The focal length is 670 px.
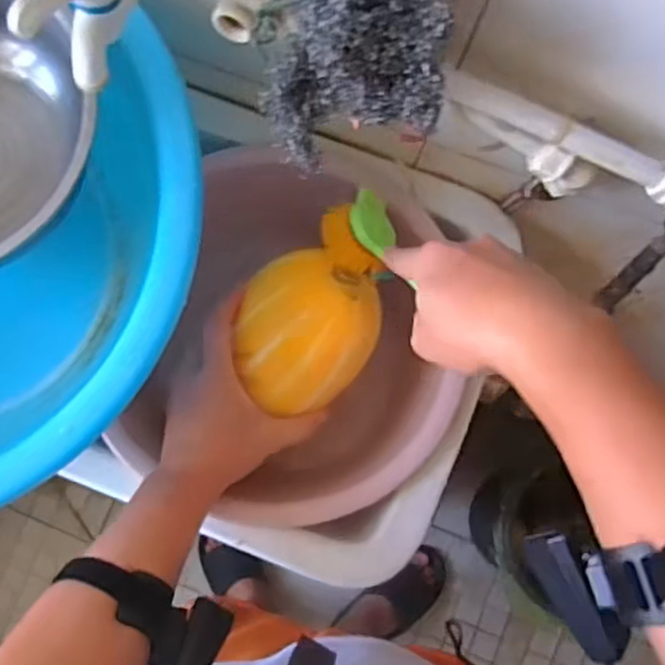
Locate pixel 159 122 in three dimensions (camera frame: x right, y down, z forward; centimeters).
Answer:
(-11.6, -13.3, 44.1)

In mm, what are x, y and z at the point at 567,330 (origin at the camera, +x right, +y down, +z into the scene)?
(109, 2, 349)

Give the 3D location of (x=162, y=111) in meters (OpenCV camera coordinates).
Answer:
(-0.113, -0.139, 0.438)

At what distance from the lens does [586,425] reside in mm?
340

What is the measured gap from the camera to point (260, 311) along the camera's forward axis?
1.651ft

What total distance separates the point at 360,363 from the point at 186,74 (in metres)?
0.267

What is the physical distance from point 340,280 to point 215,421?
0.456 feet

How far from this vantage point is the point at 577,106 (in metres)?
0.469

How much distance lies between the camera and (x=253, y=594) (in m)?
1.257

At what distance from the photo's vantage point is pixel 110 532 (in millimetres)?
431

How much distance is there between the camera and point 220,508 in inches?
20.90

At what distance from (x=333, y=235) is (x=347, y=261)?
0.023 meters

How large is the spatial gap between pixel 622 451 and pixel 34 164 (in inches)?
16.45

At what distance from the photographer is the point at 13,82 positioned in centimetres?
45.9

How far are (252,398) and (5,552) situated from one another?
1.034 metres

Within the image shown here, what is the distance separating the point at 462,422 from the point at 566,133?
0.746 ft

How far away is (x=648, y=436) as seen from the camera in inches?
13.01

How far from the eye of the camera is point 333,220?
0.538 m
